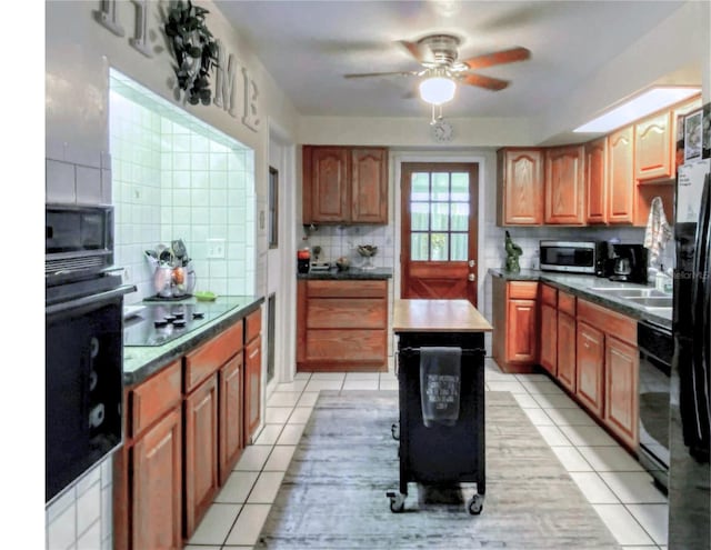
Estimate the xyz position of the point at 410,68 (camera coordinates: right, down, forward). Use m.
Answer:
(0.37, -1.39, 3.51)

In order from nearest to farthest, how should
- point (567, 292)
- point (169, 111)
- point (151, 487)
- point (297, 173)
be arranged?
point (151, 487), point (169, 111), point (567, 292), point (297, 173)

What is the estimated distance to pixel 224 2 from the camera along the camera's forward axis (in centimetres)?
254

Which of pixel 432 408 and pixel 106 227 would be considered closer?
pixel 106 227

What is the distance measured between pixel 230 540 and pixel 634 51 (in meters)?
3.35

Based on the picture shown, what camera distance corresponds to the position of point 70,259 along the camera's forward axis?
105cm

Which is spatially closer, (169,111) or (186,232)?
(169,111)

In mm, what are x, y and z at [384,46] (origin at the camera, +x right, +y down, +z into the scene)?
(174, -1354, 3086)

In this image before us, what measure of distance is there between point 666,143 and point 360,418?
2.78 meters

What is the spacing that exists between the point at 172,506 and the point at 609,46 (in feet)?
10.8

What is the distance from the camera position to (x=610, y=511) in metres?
2.44

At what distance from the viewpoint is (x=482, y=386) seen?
8.07 ft

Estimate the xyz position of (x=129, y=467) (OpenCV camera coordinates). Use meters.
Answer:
(-0.68, 0.58, 1.57)

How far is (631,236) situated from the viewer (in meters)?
4.55

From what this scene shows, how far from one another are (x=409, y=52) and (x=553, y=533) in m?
2.57

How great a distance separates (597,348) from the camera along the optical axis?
3404mm

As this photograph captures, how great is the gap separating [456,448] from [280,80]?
9.32ft

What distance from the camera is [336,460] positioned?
3.01 metres

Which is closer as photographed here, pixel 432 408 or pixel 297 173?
pixel 432 408

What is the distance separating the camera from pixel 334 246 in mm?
5504

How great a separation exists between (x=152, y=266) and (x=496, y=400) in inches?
108

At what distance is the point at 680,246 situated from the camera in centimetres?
181

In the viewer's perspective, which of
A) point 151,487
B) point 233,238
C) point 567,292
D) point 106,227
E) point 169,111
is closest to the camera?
point 106,227
